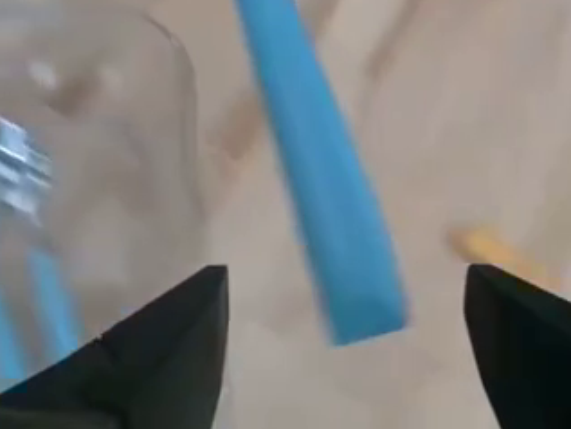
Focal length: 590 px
How far is point (519, 96) from point (33, 137), in mm? Leave out the unit. 322
Taking depth into account, what's the distance between point (276, 408) and point (161, 60), in mm? Leave out the unit. 210
In terms of depth, which comes first from the camera: point (519, 96) or point (33, 137)? point (33, 137)
From this vantage point, how far off is point (503, 54), in mm? Leave out the unit. 412
Let me know the depth of point (276, 408). Give it in mm. Leave out the unit. 328
What's the distance from my viewpoint to point (445, 199), in mm? Leave out the unit. 380
